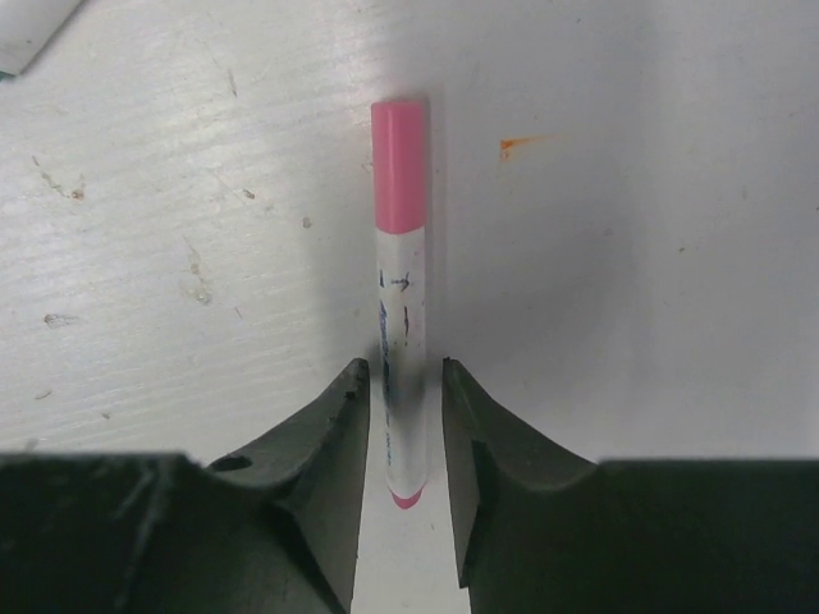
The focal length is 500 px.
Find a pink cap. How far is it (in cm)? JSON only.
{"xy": [399, 120], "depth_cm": 11.4}
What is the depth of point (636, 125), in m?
0.12
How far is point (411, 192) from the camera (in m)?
0.12
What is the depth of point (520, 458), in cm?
7.7
